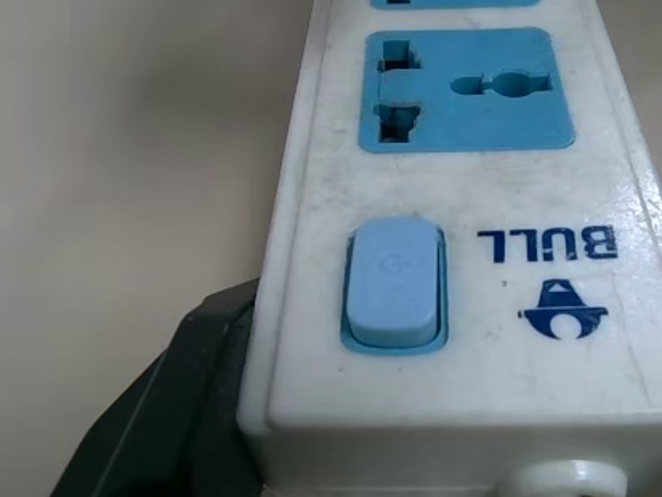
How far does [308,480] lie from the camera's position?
0.082m

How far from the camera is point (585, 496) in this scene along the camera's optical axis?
0.075 meters

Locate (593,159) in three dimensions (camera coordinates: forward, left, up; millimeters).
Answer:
(89, -38, 13)

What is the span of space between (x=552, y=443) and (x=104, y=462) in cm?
4.8

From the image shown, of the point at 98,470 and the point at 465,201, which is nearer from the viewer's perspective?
the point at 98,470

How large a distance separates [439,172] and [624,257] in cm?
2.8

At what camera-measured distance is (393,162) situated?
9.4cm

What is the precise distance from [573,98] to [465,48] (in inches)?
0.86

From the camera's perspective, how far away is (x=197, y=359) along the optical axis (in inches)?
2.87

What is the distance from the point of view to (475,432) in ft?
0.227

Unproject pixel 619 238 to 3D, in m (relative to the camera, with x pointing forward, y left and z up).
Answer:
(0.080, -0.038, 0.001)

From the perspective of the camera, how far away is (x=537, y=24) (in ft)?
0.367

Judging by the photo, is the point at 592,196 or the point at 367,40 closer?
the point at 592,196

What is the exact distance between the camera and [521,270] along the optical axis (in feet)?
0.257

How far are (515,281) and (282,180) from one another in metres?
0.038

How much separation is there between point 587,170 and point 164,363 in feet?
0.205

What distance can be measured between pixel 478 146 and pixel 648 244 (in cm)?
2.9

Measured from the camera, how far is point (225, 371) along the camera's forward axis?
74mm

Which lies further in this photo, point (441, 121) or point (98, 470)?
point (441, 121)

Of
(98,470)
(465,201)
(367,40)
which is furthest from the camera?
(367,40)

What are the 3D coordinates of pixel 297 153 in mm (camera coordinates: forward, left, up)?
(99, 5, 15)

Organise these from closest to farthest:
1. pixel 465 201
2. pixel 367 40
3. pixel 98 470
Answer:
pixel 98 470
pixel 465 201
pixel 367 40

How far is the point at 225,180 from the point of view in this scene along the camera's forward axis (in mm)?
143
